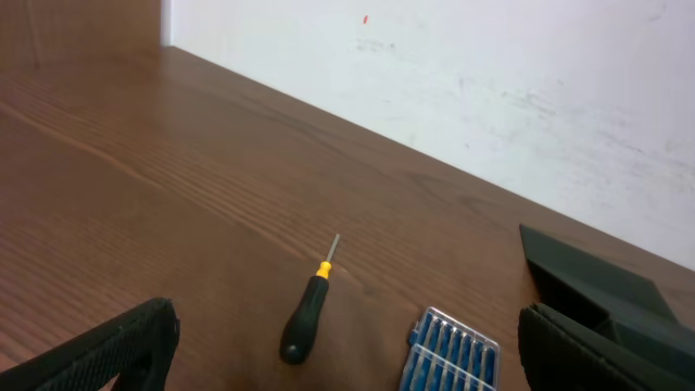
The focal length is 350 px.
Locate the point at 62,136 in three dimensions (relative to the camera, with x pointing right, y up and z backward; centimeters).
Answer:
(-31.6, 6.6, -38.2)

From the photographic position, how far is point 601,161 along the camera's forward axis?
0.521 m

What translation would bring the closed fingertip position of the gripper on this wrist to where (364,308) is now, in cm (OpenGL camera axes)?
(1.3, -6.5, -21.6)

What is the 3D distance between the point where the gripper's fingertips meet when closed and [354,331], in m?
0.209

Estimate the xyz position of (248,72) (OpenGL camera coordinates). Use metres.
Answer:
(-0.188, 0.228, -0.646)

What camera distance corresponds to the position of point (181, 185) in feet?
1.227

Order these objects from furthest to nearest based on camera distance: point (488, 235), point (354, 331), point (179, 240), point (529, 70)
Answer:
point (529, 70) → point (488, 235) → point (179, 240) → point (354, 331)

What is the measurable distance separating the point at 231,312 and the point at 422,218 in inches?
10.43

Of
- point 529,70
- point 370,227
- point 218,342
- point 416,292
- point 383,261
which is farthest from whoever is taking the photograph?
point 529,70

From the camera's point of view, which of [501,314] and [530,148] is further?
[530,148]

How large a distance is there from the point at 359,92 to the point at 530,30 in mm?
262

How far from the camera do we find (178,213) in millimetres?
339

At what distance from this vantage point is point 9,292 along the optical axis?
0.236 m

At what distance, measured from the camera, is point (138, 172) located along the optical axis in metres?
0.370

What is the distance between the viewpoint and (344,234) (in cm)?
38.5

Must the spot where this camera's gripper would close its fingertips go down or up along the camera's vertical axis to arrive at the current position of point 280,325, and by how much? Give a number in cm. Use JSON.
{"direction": "down", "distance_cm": 6.7}

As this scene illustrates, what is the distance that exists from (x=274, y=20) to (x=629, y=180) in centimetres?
61.1

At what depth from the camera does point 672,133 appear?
18.77 inches

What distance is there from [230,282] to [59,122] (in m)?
0.302

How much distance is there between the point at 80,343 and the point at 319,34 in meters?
0.584

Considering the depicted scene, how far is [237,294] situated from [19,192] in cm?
21.5

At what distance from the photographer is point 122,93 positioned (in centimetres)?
49.2

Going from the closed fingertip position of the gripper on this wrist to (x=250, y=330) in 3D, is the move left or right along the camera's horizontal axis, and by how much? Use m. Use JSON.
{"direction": "left", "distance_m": 0.074}

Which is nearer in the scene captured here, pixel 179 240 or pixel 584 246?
pixel 179 240

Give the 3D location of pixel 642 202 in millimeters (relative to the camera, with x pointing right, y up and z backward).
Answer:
(443, -9, -529)

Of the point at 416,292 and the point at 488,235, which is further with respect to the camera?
the point at 488,235

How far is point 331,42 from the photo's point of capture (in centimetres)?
57.1
